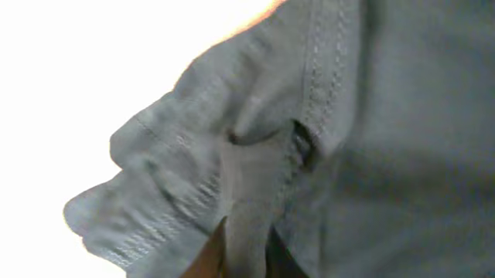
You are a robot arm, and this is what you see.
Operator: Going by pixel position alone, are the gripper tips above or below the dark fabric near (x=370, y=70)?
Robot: below
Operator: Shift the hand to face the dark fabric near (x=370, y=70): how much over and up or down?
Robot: 6.8 cm right, 4.6 cm up
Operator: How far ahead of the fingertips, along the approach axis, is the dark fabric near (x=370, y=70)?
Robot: 7.0 cm
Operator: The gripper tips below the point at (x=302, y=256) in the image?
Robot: no
